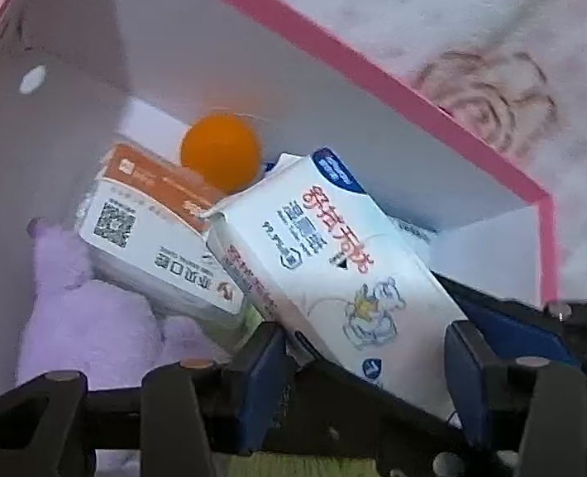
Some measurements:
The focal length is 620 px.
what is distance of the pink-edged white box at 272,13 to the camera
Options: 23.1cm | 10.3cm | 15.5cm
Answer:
23.1cm
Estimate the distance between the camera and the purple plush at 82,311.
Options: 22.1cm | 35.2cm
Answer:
22.1cm
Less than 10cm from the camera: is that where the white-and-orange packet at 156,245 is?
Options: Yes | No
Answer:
No
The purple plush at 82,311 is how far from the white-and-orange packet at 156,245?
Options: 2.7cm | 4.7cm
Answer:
4.7cm
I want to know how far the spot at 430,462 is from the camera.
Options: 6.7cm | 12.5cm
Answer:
12.5cm
